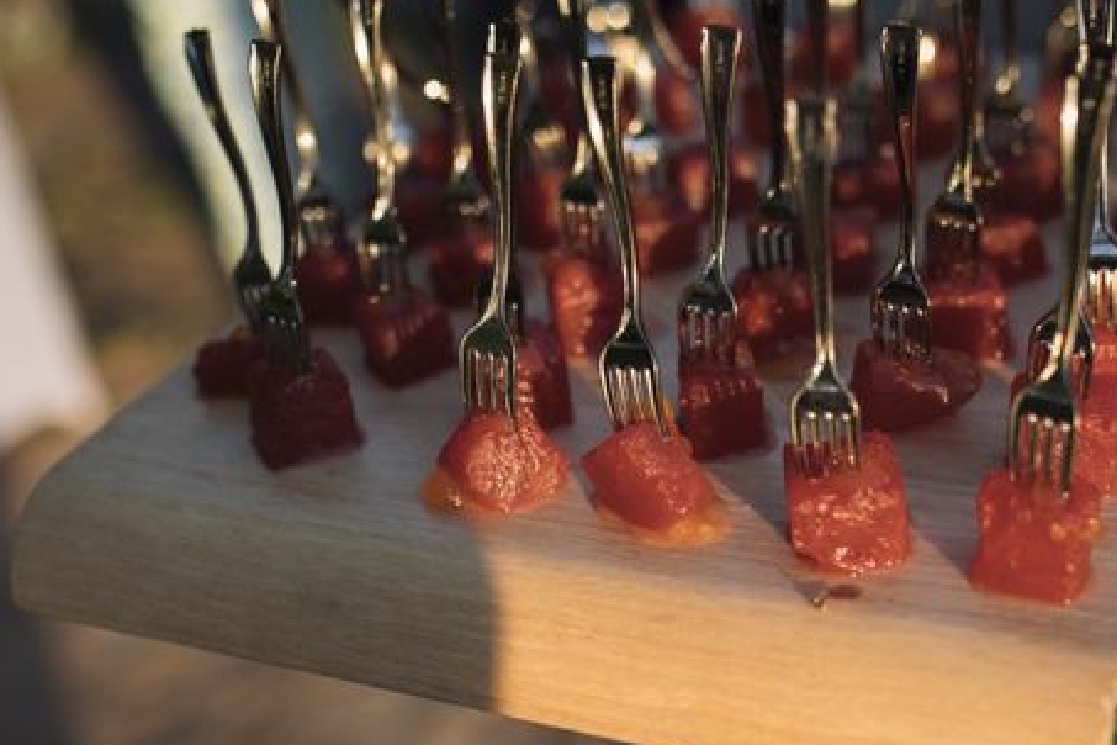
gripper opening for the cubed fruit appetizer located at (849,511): 26 millimetres
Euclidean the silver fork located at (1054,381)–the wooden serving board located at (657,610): 92 millimetres
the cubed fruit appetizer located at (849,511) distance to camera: 433 millimetres
